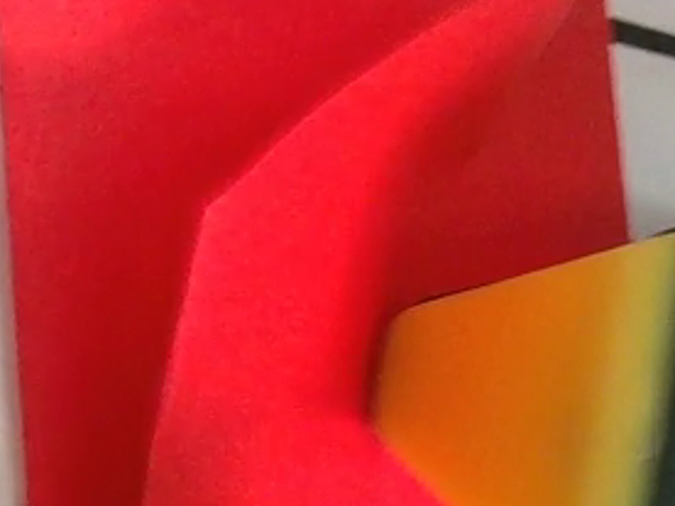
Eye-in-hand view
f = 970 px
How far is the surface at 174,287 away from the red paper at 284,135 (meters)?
Straight line: 0.022 m.
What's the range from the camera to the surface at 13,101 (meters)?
Somewhere near 0.095 m.
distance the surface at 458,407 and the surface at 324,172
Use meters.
~0.032 m
